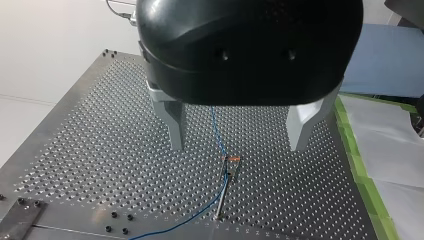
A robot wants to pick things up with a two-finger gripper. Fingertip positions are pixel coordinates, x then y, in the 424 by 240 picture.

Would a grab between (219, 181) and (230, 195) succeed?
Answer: Yes

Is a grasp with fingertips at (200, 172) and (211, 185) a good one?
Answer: No

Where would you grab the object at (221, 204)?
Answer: [[216, 187], [234, 191]]

